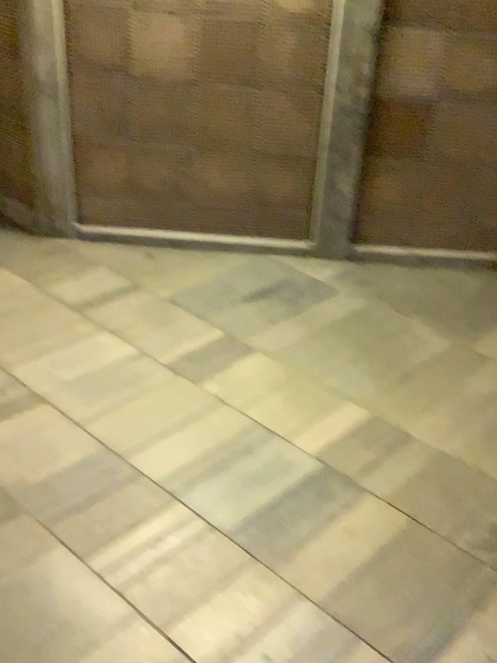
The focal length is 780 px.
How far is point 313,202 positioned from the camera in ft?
10.8

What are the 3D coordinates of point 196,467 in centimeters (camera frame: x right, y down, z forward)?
(-14, 38, 217)

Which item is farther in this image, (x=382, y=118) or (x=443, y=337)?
(x=382, y=118)

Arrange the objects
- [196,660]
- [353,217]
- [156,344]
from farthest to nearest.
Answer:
[353,217], [156,344], [196,660]

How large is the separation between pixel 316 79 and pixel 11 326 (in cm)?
149

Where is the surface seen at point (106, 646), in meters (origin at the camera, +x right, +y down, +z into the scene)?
(-0.30, 0.67, 1.65)

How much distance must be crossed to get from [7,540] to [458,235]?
7.42ft

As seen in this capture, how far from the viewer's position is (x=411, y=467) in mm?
2216

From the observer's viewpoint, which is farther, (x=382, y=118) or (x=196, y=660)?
(x=382, y=118)

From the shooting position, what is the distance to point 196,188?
131 inches

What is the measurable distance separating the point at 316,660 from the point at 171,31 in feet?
7.62

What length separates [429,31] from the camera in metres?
2.94

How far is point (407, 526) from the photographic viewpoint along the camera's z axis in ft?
6.61

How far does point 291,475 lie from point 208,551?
368 mm

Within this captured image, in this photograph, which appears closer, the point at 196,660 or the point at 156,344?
the point at 196,660

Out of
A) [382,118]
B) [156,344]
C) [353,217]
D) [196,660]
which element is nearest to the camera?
[196,660]

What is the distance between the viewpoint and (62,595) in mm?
1770

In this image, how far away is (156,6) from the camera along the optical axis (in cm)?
295

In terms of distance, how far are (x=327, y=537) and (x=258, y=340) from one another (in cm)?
97

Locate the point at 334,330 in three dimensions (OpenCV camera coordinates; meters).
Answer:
(0.32, -0.01, 2.88)

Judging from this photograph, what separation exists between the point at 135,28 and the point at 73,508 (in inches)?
74.1

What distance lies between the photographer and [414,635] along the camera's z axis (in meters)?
1.72

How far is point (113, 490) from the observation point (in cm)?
208
